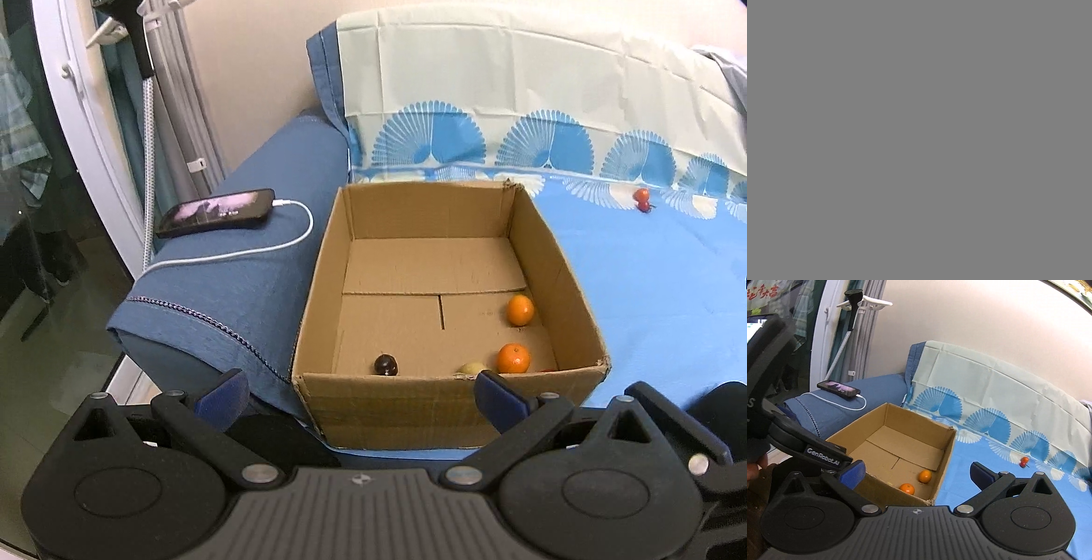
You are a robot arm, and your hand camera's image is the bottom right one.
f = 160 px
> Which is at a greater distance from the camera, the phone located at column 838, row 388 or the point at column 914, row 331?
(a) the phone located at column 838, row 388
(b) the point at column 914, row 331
b
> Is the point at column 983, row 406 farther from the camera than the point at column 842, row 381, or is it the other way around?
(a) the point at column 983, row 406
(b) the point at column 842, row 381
b
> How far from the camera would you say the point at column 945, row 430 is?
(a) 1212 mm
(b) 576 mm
b
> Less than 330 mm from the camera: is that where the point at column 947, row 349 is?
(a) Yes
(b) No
b
